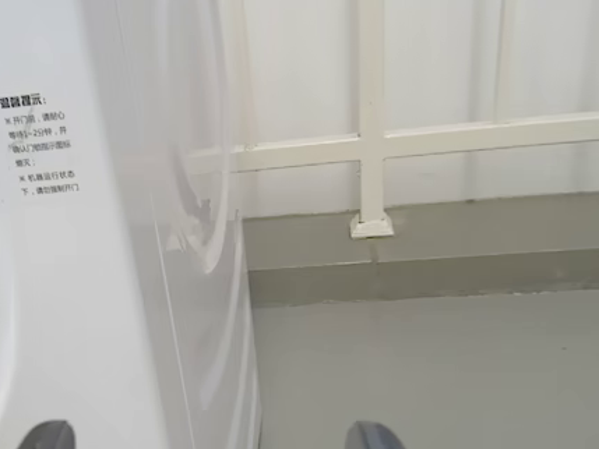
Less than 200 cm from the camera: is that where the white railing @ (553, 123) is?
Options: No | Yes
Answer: Yes
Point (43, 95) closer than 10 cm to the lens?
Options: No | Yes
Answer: No
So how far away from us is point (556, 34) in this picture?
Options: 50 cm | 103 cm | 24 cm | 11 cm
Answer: 103 cm
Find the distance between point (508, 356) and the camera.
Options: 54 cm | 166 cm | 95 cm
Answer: 95 cm
